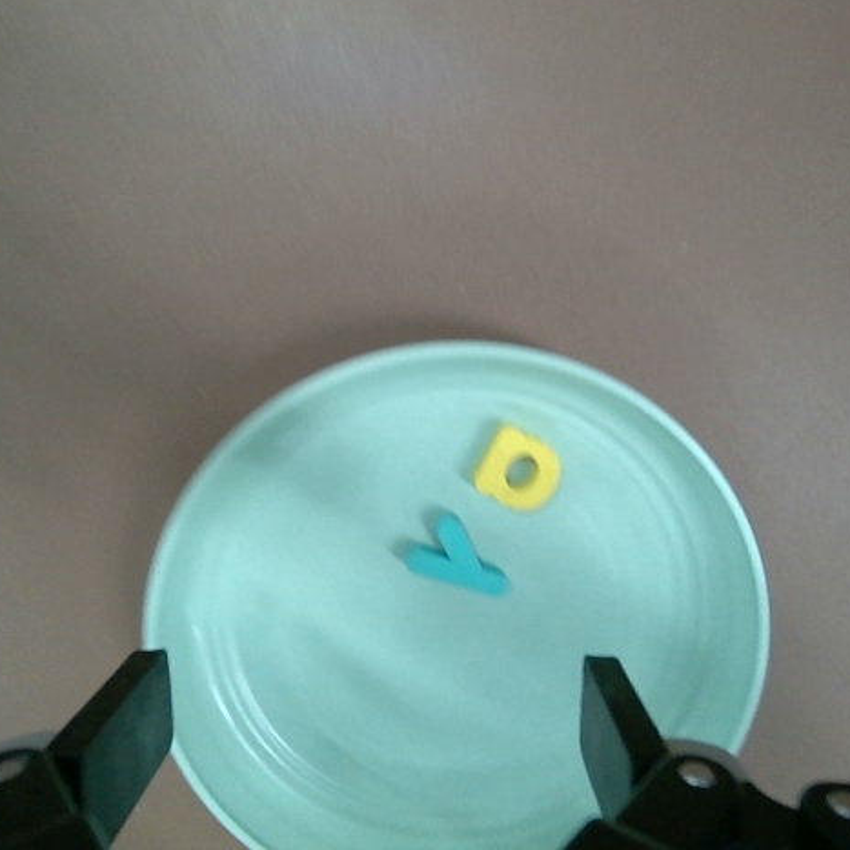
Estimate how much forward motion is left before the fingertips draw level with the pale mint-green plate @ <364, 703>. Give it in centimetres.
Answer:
Roughly 7.9 centimetres ahead of the tips.
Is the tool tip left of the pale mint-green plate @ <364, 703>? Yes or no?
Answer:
No
